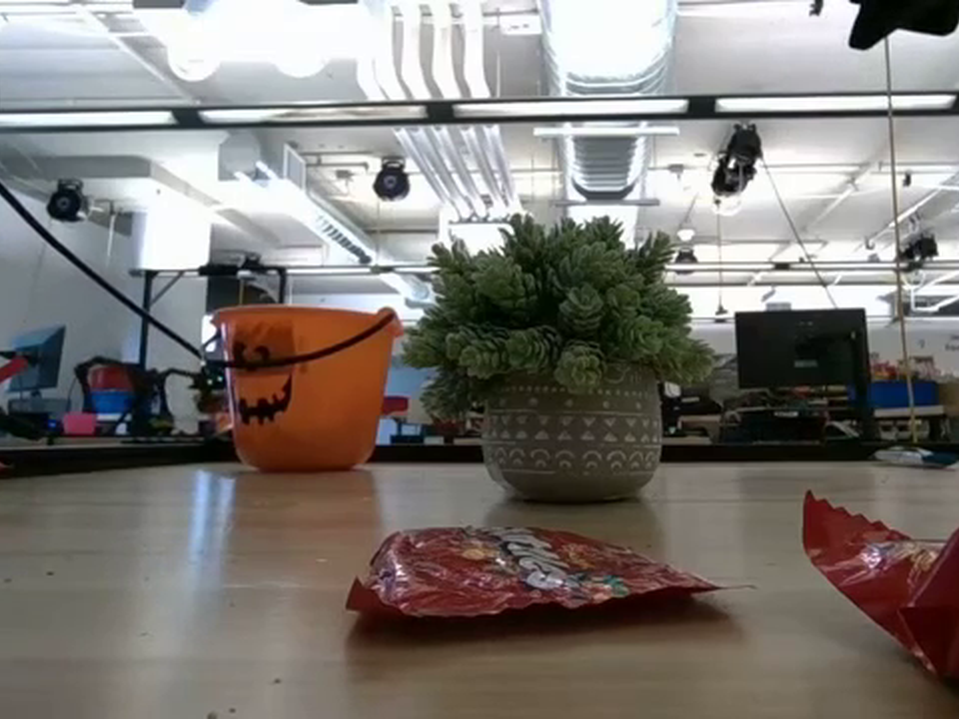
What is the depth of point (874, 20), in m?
0.360
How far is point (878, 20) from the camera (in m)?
0.359
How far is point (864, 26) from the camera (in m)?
0.361
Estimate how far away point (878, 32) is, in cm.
36.1
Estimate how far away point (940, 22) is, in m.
0.422
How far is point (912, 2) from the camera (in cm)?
35.8
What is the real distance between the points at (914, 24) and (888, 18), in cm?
9.1
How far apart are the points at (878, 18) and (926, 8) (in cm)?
10.1
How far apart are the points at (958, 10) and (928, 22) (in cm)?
2.7
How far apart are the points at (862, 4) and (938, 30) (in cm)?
9.2
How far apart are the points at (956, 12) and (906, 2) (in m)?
0.070
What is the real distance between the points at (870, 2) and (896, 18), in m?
0.017
